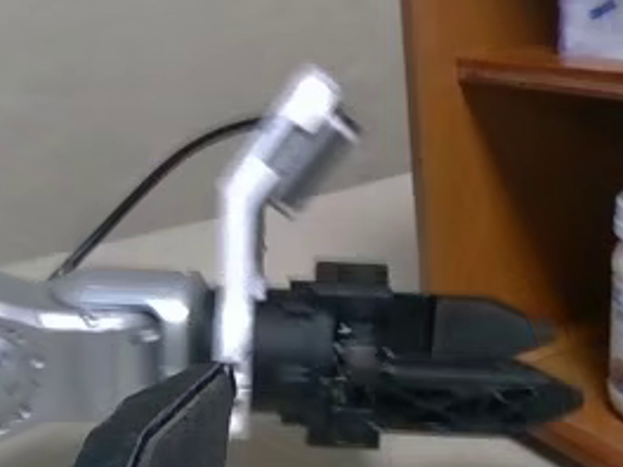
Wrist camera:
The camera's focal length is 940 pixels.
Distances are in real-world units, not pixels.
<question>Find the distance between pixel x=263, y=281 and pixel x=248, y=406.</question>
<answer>About 1.6 in, straight-line.</answer>
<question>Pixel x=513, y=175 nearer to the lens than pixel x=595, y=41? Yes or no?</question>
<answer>no</answer>
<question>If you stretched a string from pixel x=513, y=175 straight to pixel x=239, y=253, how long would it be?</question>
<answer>Straight line: 6.6 in.</answer>
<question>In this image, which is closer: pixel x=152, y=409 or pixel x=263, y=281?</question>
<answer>Pixel x=152, y=409, by the look of it.</answer>
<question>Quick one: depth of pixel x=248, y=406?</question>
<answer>11.9 in or so.</answer>
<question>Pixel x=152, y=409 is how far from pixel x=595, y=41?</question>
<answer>It comes to 11.2 in.</answer>
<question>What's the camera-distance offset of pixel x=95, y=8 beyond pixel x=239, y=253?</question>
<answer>Looks like 22.6 in.</answer>
